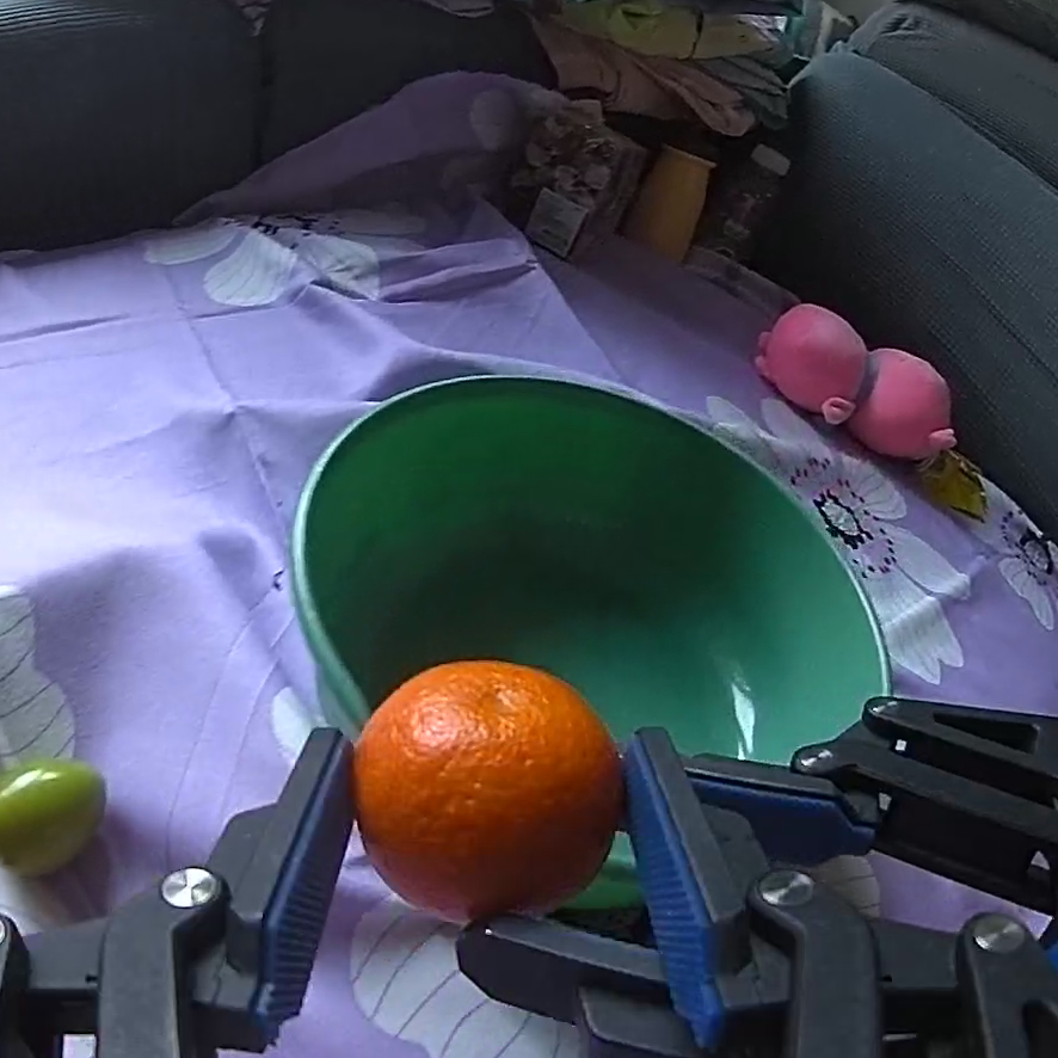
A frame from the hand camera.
Q: If a scanner moves across this frame left to right, which of the larger orange at (485, 768) or the pink plush toy at (817, 358) gets scanned earlier?
A: the larger orange
Q: Is a small cleared corner of the counter enough for the pink plush toy at (817, 358) if it's enough for the green fruit at (41, 811)?
A: no
Q: If the arm's fingers were set just wide enough for the larger orange at (485, 768), would they be too wide for the pink plush toy at (817, 358)?
A: no
Q: If the image's left-right axis were kept as is, which side of the larger orange at (485, 768) would the pink plush toy at (817, 358) be on: left or right?
A: right
Q: If a spotlight crossed the photo starting at the right edge, would it light the green fruit at (41, 811) after or before lighting the centre?
A: after
Q: Which of the green fruit at (41, 811) or the pink plush toy at (817, 358) could the wrist camera touch with a shorter straight move?
A: the green fruit
